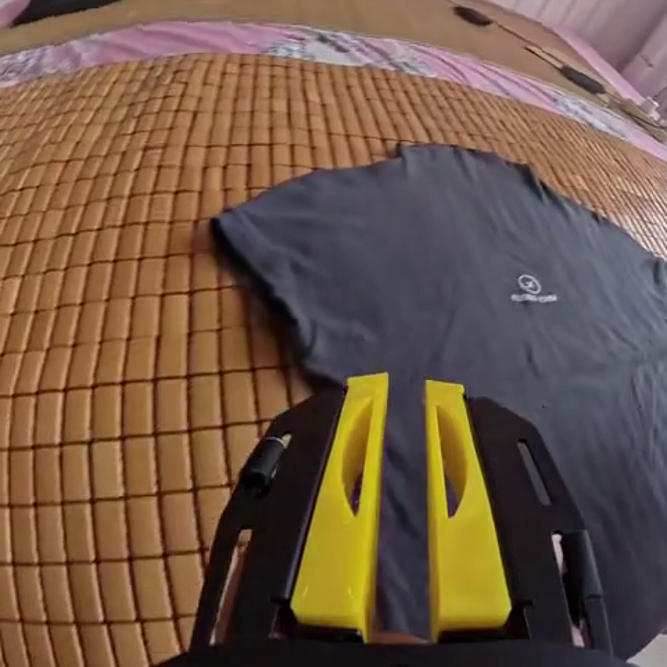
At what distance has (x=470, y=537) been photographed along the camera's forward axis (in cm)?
6.6

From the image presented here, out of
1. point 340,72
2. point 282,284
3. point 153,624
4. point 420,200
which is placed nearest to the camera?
point 153,624

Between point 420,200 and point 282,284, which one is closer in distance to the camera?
point 282,284

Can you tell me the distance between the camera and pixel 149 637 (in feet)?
0.63

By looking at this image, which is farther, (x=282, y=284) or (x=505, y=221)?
(x=505, y=221)

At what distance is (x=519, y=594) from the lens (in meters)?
0.05

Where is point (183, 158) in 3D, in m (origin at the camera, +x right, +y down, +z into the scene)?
(-0.173, -0.195, 0.410)

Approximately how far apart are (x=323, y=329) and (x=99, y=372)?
18.1 centimetres

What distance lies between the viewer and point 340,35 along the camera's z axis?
2.281 ft

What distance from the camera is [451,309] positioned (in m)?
0.36

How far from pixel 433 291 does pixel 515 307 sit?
0.305ft

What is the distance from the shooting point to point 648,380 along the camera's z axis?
0.35 metres

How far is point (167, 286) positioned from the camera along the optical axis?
1.070ft

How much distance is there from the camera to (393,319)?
1.112ft

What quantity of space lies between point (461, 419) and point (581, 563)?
0.158ft

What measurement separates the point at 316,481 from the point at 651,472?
0.40 m

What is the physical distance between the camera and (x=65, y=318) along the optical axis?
298 mm

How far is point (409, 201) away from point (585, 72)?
1256 mm

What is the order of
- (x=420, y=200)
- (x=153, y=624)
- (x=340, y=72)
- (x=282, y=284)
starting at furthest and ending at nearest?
(x=340, y=72), (x=420, y=200), (x=282, y=284), (x=153, y=624)

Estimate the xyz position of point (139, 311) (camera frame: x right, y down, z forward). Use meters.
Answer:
(-0.161, -0.021, 0.310)

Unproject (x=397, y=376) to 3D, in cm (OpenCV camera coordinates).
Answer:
(5.1, 3.4, 30.9)

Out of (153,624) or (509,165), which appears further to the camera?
(509,165)

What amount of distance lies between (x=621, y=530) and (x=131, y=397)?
42.9cm
